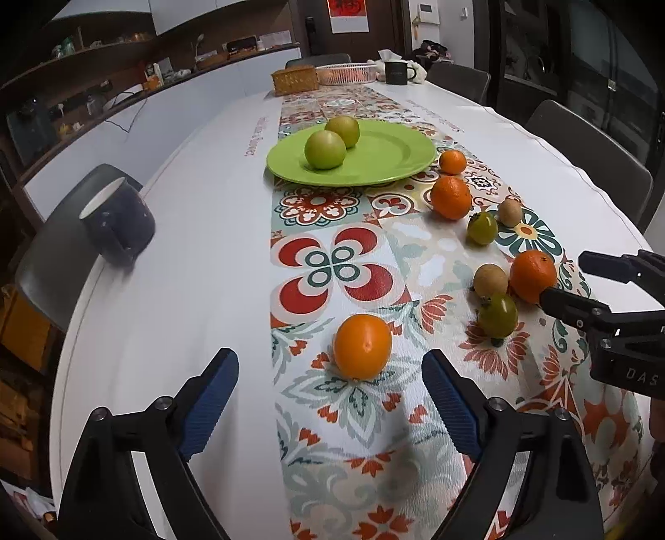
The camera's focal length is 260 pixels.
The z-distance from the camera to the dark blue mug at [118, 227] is 211 mm.
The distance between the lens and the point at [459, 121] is 408 mm.
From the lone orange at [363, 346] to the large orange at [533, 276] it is 128 mm.
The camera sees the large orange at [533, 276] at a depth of 135 mm.
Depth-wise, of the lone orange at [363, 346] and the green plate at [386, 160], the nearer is the lone orange.
